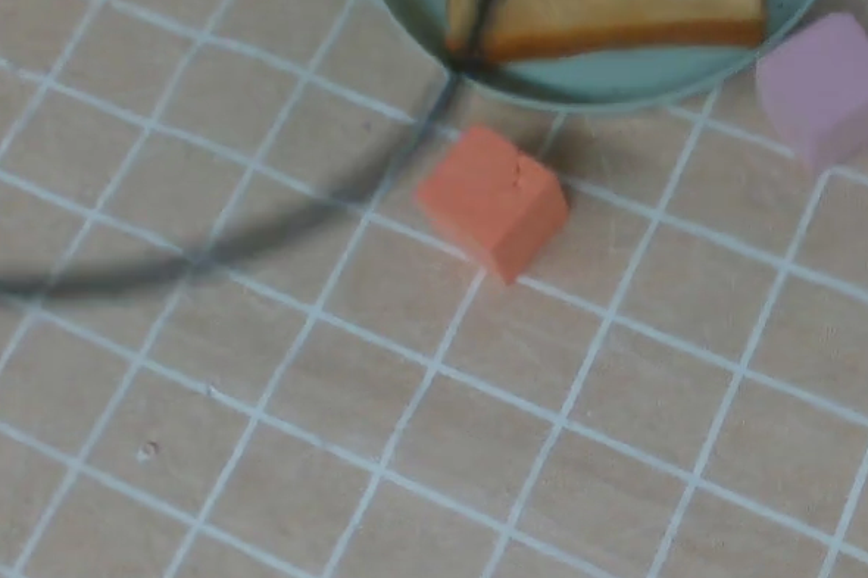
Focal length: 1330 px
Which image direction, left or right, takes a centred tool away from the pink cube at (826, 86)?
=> left
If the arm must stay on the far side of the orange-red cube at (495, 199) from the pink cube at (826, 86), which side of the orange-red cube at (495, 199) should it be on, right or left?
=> left
